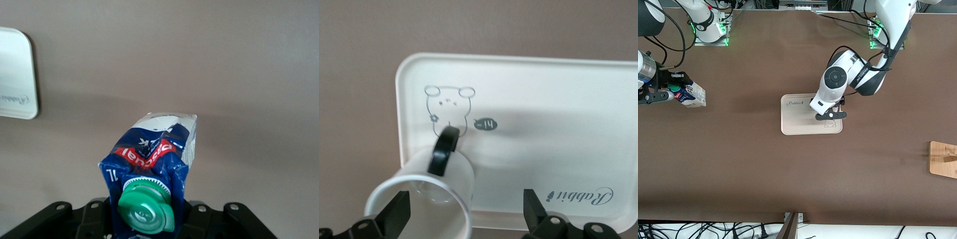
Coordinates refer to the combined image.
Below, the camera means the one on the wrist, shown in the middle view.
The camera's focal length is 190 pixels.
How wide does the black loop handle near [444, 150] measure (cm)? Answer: 1.5
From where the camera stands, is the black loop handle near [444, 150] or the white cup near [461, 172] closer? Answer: black loop handle
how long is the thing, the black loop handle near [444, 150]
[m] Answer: 0.051
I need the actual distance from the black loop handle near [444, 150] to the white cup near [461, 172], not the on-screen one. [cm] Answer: 4.2
